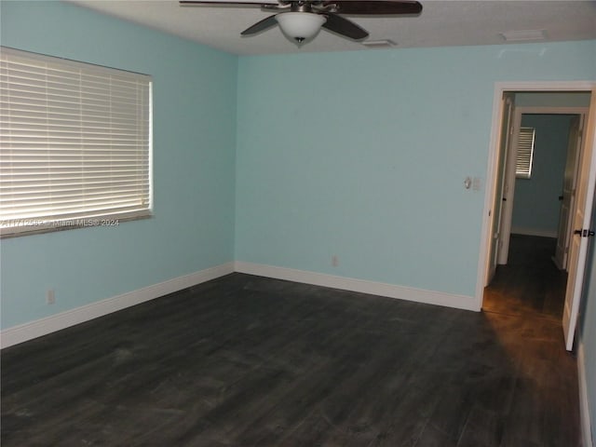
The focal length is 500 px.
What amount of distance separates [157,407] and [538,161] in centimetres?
860

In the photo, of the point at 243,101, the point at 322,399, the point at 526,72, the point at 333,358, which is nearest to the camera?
the point at 322,399

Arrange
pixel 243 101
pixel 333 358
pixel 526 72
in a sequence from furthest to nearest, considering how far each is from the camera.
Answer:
1. pixel 243 101
2. pixel 526 72
3. pixel 333 358

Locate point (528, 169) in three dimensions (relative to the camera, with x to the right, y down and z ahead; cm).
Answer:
(431, -102, 938)

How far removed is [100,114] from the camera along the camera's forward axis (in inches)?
163

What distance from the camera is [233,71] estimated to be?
18.7 ft

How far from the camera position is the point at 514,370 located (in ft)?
11.8

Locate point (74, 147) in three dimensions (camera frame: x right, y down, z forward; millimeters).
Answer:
(-1766, -598, 3955)

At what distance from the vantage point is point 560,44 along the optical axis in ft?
14.0

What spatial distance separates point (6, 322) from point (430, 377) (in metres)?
3.01

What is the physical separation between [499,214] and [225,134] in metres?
3.50

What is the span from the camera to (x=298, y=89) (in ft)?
18.0

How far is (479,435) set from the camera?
9.00 feet

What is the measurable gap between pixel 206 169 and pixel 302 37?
2.91 meters

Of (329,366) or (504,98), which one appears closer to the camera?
(329,366)

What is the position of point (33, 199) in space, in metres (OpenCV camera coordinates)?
(-1.94, -0.17, 3.68)

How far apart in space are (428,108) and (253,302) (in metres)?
2.54

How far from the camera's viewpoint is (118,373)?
329 cm

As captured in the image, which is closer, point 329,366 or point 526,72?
point 329,366

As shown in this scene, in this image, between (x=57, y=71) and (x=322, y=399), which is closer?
(x=322, y=399)

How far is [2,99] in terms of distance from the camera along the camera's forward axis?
3404 mm

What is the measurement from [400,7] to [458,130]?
2446 millimetres

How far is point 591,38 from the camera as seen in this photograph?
4094mm
